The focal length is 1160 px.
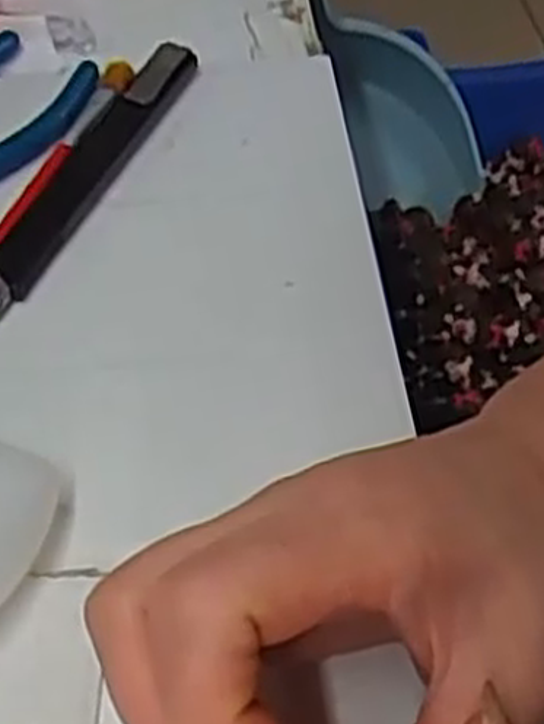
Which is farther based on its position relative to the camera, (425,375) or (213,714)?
(425,375)

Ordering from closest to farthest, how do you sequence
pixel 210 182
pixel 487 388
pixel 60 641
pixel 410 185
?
pixel 60 641
pixel 210 182
pixel 487 388
pixel 410 185

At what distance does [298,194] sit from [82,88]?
8.7cm

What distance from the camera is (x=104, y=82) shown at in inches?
16.03

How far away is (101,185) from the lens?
1.236ft

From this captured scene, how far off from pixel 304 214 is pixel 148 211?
0.050 m

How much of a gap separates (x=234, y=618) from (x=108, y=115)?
9.19 inches

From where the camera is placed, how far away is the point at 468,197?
2.823ft

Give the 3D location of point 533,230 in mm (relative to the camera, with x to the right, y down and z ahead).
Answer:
(184, -93, 836)

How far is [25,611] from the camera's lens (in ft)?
0.934

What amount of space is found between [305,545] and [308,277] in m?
0.160

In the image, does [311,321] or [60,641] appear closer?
[60,641]

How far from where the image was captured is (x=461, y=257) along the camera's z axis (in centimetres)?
82.8

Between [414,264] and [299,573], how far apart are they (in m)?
0.617

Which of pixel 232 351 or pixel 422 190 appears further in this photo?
pixel 422 190

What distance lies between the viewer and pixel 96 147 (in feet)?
1.262

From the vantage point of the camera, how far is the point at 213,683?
201 mm

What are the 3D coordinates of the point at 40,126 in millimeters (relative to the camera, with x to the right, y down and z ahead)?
(-79, -80, 389)

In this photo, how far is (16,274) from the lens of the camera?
0.349 meters

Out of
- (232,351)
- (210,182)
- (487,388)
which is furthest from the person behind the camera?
(487,388)

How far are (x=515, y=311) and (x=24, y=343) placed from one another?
504 millimetres

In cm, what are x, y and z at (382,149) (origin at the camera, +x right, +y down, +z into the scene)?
(8.0, -15.5, 85.2)

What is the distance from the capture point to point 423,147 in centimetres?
86.3
